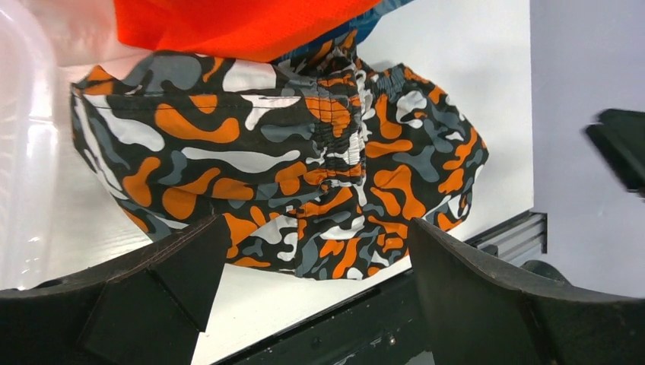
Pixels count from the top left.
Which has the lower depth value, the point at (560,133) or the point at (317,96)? the point at (317,96)
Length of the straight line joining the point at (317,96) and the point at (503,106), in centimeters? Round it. 53 cm
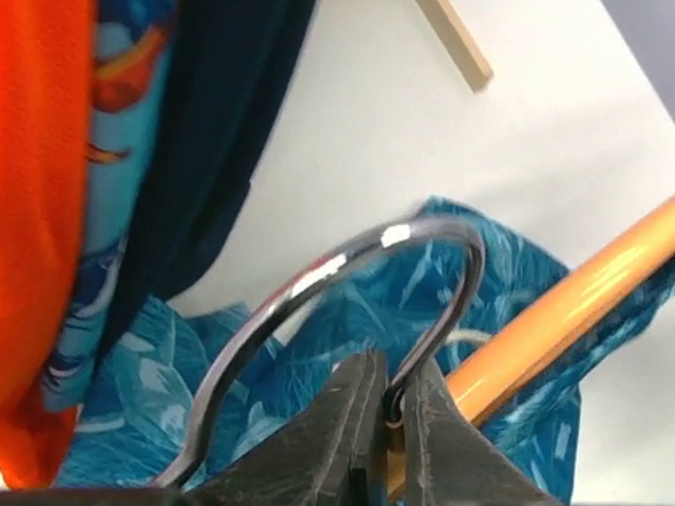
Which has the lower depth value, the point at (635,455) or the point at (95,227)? the point at (95,227)
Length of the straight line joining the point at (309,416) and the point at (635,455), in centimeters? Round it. 50 cm
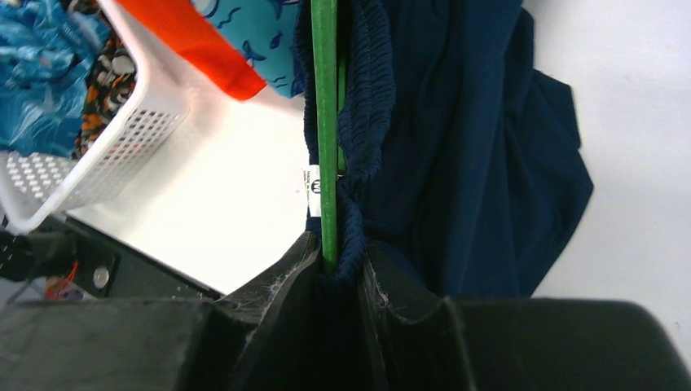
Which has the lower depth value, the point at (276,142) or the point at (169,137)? the point at (276,142)
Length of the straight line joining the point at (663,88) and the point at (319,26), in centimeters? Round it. 31 cm
